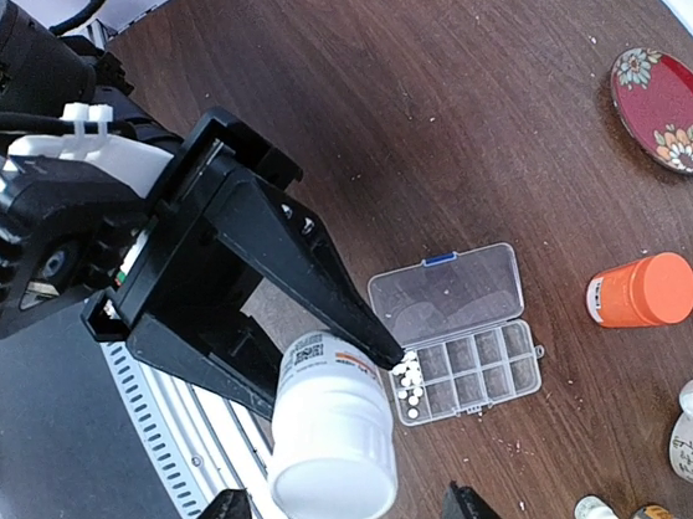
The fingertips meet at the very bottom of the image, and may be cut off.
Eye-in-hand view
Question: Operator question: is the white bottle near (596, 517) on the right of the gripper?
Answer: Yep

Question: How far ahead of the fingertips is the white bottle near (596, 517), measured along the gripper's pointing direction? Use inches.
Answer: 4.6 inches in the pointing direction.

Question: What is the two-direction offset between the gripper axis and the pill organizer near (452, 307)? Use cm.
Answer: The gripper should go 9.7 centimetres right and 7.6 centimetres down.

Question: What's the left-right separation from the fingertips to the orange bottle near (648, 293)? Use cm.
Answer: Estimate: 21.4 centimetres right.

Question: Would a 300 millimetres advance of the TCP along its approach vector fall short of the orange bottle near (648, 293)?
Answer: Nope

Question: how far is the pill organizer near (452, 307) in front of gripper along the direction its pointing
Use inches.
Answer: About 10.3 inches.

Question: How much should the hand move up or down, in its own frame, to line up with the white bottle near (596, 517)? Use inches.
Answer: The TCP, moving up or down in the end effector's frame to center on the white bottle near (596, 517), needs to go 8.5 inches down.

